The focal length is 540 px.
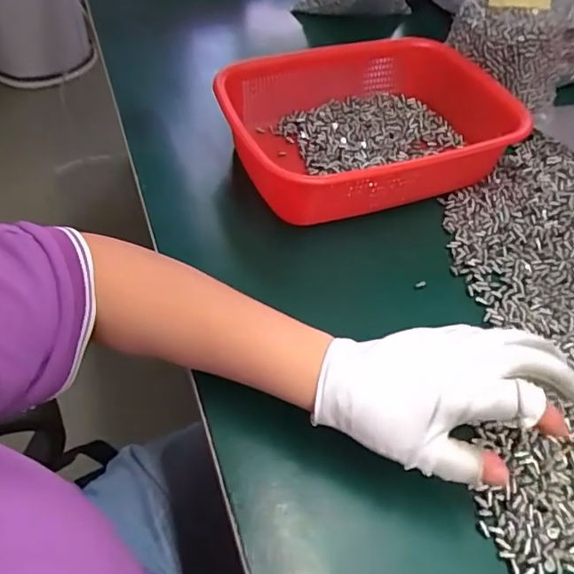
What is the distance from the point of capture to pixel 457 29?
608mm

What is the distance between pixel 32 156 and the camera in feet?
5.58

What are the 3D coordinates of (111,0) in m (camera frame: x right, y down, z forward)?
(-0.303, -0.494, 0.923)

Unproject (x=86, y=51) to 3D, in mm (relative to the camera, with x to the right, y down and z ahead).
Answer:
(-614, -720, 1639)

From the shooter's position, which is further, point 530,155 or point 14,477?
point 530,155

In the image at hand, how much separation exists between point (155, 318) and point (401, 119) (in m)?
0.40

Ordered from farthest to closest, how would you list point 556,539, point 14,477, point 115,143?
1. point 115,143
2. point 556,539
3. point 14,477

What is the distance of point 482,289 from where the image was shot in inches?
18.58

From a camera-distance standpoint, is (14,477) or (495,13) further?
(495,13)

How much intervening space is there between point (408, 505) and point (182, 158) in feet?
1.33

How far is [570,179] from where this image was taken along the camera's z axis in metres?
0.53

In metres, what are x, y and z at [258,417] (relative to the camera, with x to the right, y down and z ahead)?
(-0.021, 0.095, 0.392)

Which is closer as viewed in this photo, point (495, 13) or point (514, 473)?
point (514, 473)

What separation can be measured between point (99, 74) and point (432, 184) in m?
1.52

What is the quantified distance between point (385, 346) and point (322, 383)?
48 millimetres

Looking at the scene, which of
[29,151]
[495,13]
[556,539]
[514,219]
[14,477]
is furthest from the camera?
[29,151]

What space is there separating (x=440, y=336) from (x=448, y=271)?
15.6 centimetres

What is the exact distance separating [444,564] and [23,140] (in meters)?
1.82

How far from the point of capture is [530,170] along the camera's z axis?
562 millimetres

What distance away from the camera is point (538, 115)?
62.4 centimetres

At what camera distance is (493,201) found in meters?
0.53

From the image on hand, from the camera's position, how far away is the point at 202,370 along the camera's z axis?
37.1 centimetres

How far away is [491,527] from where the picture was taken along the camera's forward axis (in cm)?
34.0
